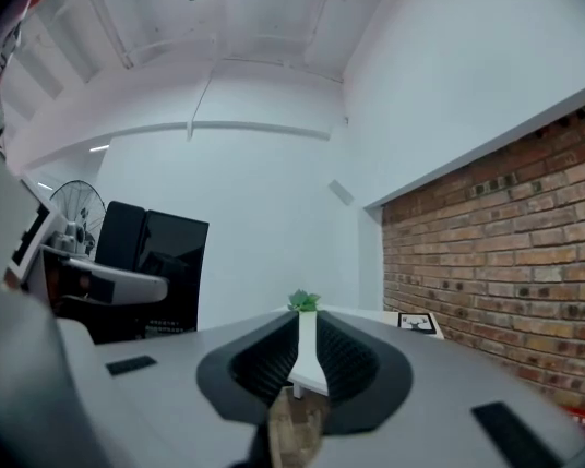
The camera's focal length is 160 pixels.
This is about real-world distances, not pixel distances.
* **direct distance the spot at pixel (323, 264)–the spot at pixel (300, 178):** 0.71 metres
* **viewer distance to the spot at pixel (224, 295):** 1.09 metres
* **lens-to-spot at pixel (323, 264) distance:** 1.22 metres
* **estimated depth of the spot at pixel (300, 178):** 1.29 metres
* **camera-to-spot at pixel (245, 133) distance:** 1.27 metres
* **the spot at pixel (403, 91) depth (from camera):** 0.63 metres
* **depth at the spot at pixel (338, 263):** 1.23 metres
